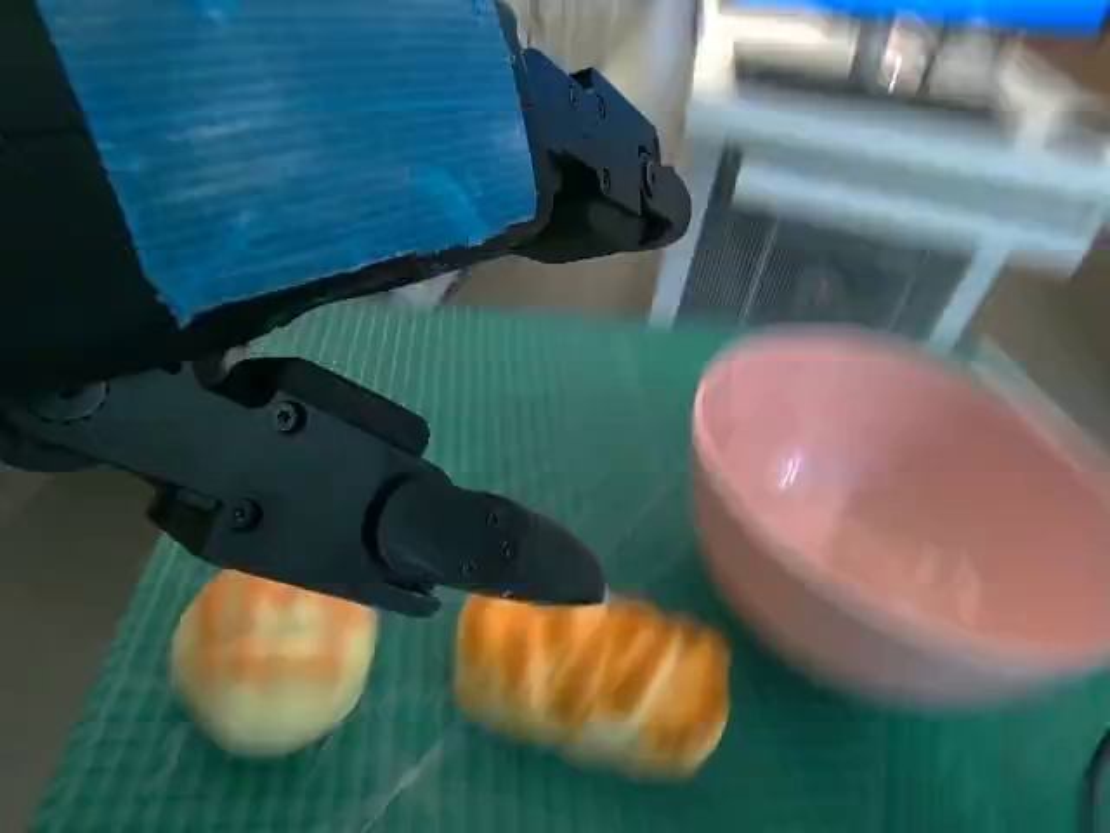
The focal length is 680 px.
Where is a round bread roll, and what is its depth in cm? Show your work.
Position in the image: (271, 658)
Endpoints: (172, 646), (360, 696)
Span in pixels = sqrt((360 - 172)**2 + (696 - 646)**2) = 195 px
True span ~ 6.7 cm
Distance = focal length * true span / span in pixels = 680 * 6.7 / 195 = 23.4 cm
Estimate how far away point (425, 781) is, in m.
0.247
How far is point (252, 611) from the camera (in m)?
0.233
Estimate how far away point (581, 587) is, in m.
0.120
